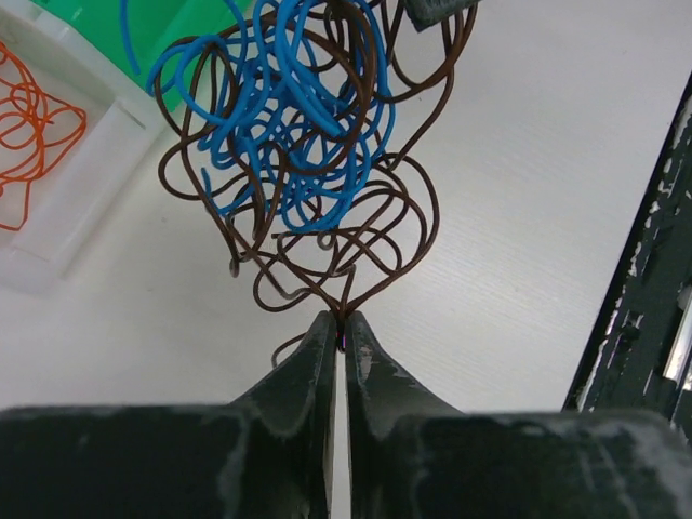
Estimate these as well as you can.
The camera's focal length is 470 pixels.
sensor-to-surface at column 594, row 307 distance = 12.3 inches
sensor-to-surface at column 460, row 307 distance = 11.9 inches
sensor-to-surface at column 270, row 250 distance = 11.6 inches
